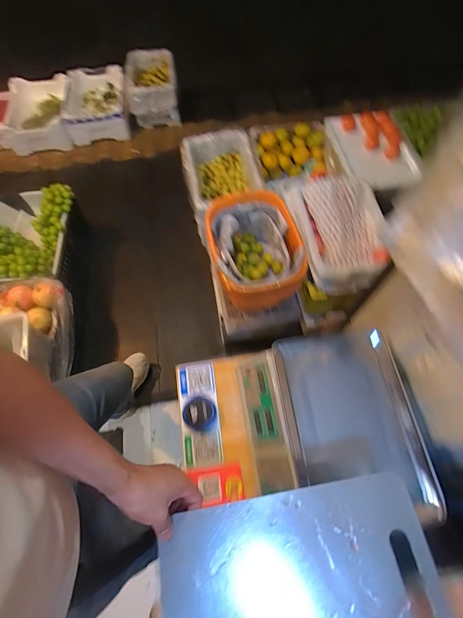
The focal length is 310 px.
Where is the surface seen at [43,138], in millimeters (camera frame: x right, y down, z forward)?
(-1195, -1082, 1970)

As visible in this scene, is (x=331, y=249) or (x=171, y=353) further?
(x=171, y=353)

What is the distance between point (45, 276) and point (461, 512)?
4.875ft

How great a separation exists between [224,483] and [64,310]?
91.0 cm

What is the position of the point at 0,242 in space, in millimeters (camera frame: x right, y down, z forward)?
(-960, -278, 1293)

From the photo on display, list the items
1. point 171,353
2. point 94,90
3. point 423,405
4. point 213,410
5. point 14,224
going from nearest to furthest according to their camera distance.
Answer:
point 423,405, point 213,410, point 171,353, point 14,224, point 94,90

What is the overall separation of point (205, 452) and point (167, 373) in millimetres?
715

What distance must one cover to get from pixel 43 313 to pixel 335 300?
106.3cm

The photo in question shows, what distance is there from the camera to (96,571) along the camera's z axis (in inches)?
17.85

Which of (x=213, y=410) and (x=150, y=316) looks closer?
(x=213, y=410)

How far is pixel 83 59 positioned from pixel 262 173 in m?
1.754

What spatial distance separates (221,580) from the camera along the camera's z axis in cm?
39.1

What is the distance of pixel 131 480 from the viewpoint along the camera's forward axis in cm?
37.8

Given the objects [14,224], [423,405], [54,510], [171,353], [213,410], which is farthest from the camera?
[14,224]

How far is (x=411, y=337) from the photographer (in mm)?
597

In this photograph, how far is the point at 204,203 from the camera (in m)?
1.200

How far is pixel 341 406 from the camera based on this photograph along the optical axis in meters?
0.662

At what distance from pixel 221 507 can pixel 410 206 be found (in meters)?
0.449

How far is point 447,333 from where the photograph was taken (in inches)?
14.15

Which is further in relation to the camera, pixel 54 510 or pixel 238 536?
pixel 238 536

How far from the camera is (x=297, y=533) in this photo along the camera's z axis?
404 mm

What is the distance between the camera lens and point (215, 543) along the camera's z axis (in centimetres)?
40.6

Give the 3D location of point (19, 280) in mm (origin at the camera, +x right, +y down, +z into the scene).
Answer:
(-849, -116, 1245)
